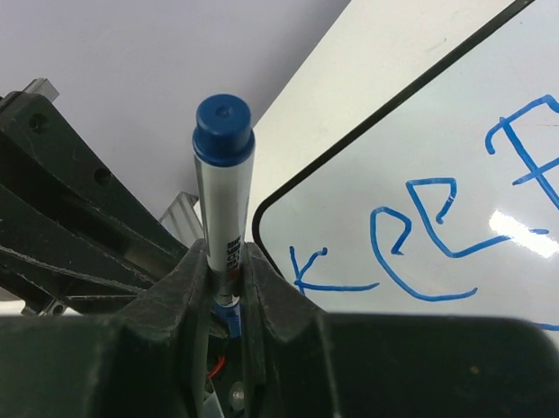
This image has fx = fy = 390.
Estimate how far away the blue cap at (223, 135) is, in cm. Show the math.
Real size ≈ 1.3 cm
Opposite edges: (223, 94), (223, 166)
Apparent size = 166 − 94 = 72 px
Distance = focal length × real size ÷ apparent size = 390 × 1.3 ÷ 72 = 7.0 cm
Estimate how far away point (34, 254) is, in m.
0.147
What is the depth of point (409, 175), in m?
0.215
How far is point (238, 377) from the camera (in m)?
0.453
